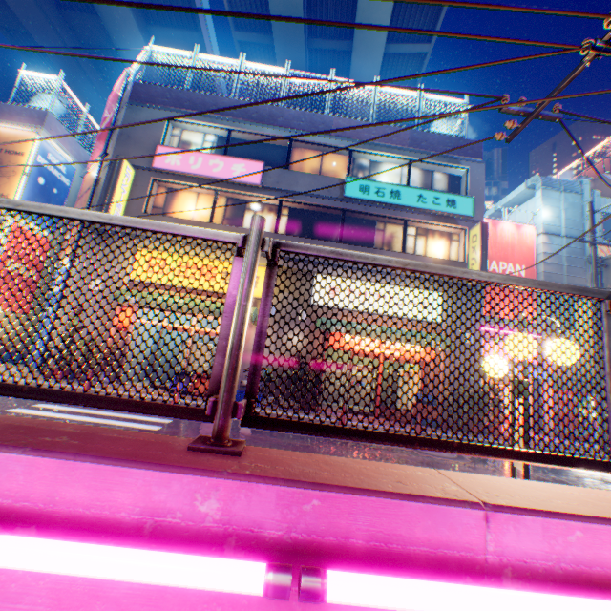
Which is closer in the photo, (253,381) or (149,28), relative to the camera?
(253,381)

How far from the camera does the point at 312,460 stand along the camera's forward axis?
1598 mm

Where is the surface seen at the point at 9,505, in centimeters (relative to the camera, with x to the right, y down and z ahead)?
(-116, 78, 119)

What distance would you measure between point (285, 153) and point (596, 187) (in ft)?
70.8

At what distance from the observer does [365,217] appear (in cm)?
1364

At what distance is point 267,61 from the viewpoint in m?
24.3

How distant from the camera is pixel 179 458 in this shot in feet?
4.45

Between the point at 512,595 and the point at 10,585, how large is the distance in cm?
184

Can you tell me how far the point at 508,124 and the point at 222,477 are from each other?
6.87m

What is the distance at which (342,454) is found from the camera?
652 centimetres

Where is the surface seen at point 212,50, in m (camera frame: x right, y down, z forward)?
(-7.98, -21.89, 26.19)

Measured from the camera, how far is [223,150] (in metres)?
14.0

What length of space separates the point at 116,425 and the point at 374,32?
25.5 metres

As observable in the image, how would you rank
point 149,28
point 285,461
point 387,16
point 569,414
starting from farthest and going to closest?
point 149,28, point 387,16, point 569,414, point 285,461

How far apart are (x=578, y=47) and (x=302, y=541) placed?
5121 millimetres

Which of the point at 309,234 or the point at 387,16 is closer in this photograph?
the point at 309,234

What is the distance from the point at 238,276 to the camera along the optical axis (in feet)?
6.36

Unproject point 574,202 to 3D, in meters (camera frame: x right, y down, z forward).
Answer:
(13.70, -5.23, 15.57)

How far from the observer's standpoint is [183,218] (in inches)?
520

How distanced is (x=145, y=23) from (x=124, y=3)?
2947cm

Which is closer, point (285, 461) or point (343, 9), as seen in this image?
point (285, 461)

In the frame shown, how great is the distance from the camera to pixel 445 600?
3.42 feet

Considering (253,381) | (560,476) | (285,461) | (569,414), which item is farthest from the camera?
(569,414)
